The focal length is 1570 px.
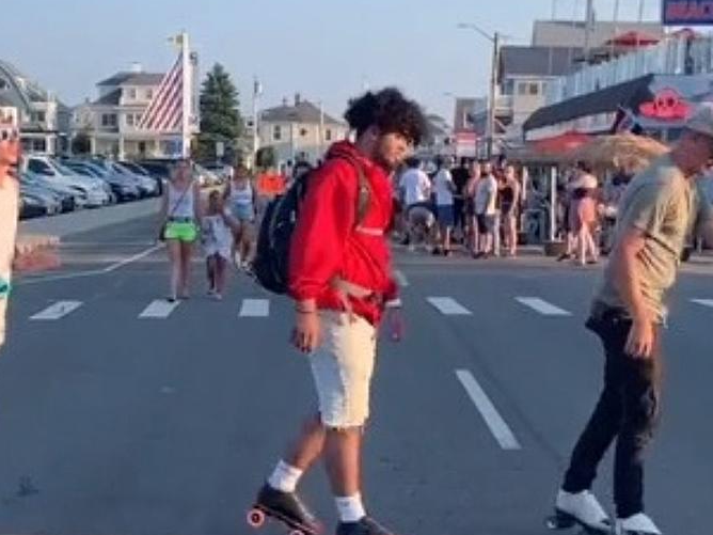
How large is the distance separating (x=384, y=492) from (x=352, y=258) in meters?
2.19

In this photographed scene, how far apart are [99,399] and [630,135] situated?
25.8m

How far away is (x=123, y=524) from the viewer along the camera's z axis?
24.2 ft

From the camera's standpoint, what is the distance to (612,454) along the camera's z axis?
29.9 feet

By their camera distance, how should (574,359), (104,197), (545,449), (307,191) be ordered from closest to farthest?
(307,191)
(545,449)
(574,359)
(104,197)

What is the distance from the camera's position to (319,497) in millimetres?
8066

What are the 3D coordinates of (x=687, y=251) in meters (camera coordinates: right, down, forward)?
(1.50, -0.07, 7.14)

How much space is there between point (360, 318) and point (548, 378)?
6.57 metres

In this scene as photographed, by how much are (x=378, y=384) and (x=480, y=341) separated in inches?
139

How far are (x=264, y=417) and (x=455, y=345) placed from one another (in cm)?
488

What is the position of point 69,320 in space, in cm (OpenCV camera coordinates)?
(-324, 60, 1763)

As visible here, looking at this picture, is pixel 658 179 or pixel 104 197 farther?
pixel 104 197

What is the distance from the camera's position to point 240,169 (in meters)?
24.1

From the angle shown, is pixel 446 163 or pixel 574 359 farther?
pixel 446 163

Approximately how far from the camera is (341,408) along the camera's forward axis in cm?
646

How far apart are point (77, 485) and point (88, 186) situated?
5096cm

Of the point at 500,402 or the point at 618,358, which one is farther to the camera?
the point at 500,402

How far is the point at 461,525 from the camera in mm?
7487

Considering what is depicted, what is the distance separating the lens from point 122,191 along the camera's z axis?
226ft

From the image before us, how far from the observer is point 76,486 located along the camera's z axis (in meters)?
8.30

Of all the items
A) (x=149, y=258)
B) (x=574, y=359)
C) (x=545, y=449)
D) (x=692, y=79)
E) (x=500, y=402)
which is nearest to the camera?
(x=545, y=449)

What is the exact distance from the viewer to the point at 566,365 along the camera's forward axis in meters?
13.7

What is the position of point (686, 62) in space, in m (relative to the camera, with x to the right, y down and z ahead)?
(9.46, -5.87, 45.06)
